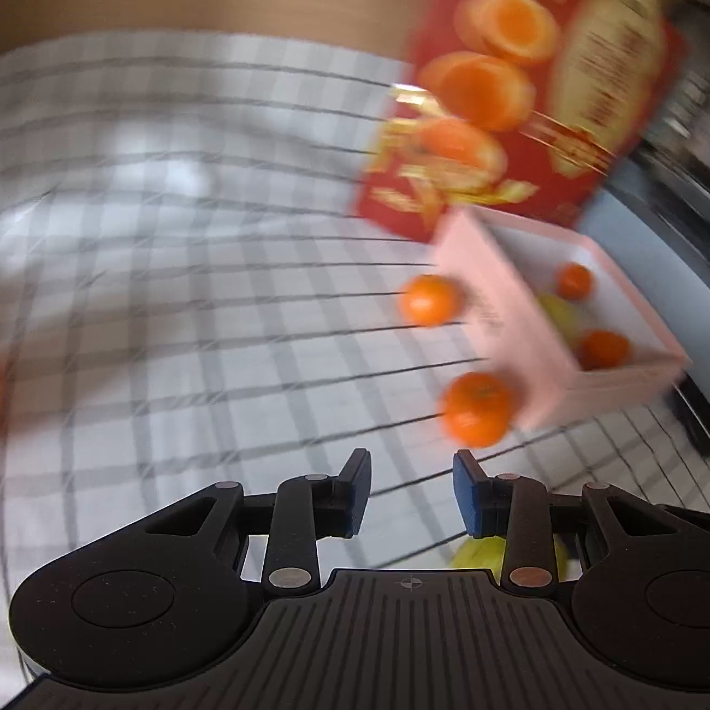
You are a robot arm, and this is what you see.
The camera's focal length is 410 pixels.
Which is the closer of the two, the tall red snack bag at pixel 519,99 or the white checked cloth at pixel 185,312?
The white checked cloth is closest.

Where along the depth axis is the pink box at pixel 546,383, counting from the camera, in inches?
Depth: 10.3 in.

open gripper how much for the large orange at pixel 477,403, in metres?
That'd be about 0.044 m.

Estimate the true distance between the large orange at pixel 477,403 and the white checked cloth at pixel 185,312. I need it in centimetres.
I'd say 19.9 cm.

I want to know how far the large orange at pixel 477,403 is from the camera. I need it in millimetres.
About 236 mm from the camera.

